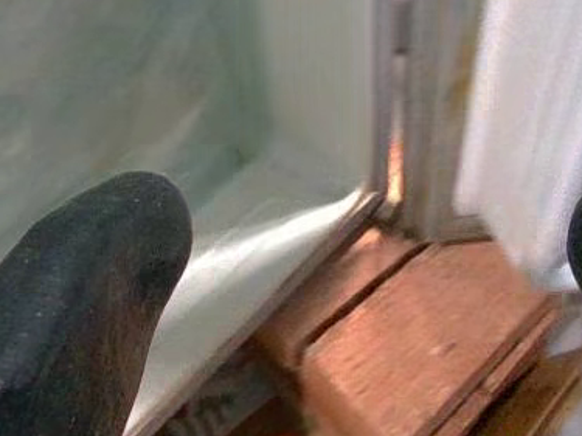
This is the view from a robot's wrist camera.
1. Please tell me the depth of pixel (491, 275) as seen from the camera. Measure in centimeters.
Estimated at 49.2 cm.
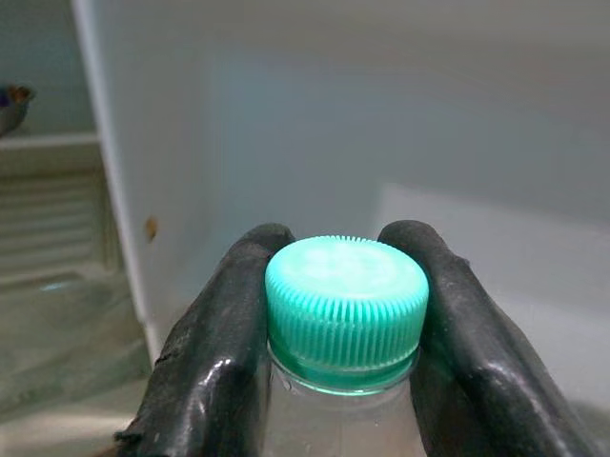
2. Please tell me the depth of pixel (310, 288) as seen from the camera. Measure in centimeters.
Estimated at 6.5 cm.
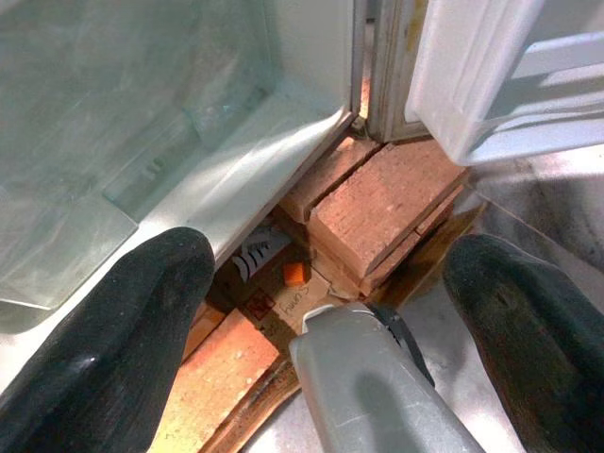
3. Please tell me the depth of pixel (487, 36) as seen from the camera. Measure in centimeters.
Estimated at 25.5 cm.
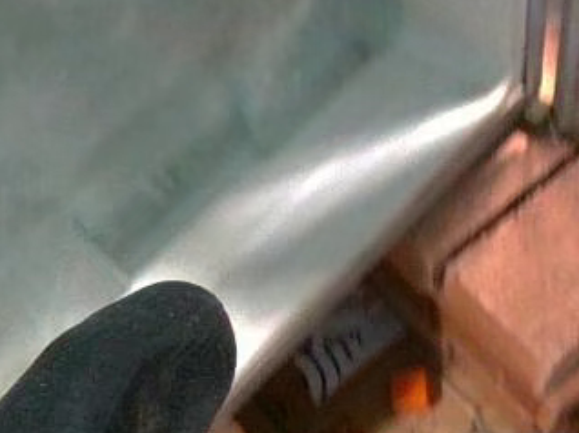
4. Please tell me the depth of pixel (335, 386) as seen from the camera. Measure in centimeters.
Estimated at 66.0 cm.
